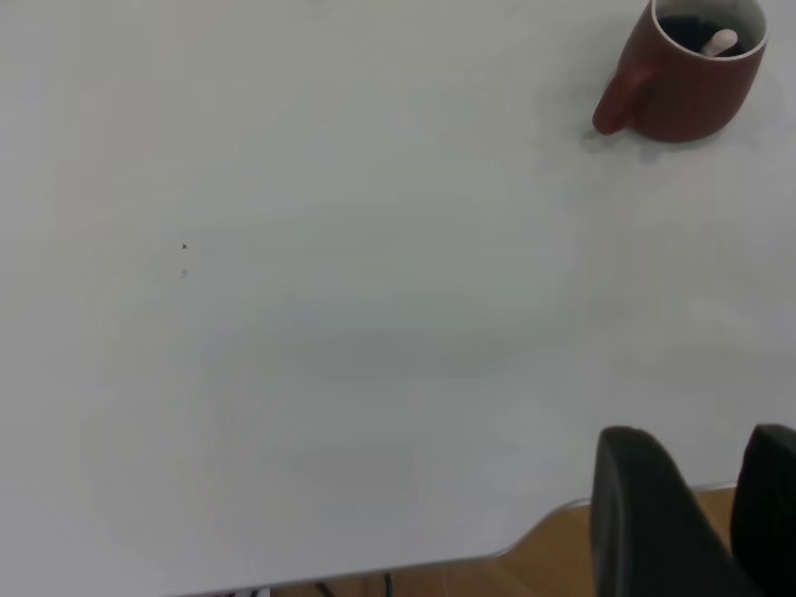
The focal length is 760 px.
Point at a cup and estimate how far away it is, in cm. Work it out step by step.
Position in the image: (684, 75)
Endpoints: (627, 43), (746, 97)
Apparent size = sqrt((746 - 627)^2 + (97 - 43)^2) = 131 px
Real size ≈ 8.8 cm
Depth = focal length * real size / apparent size = 760 * 8.8 / 131 = 51.1 cm
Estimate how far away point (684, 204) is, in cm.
54.4
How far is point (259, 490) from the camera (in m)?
0.457
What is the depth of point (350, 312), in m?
0.508
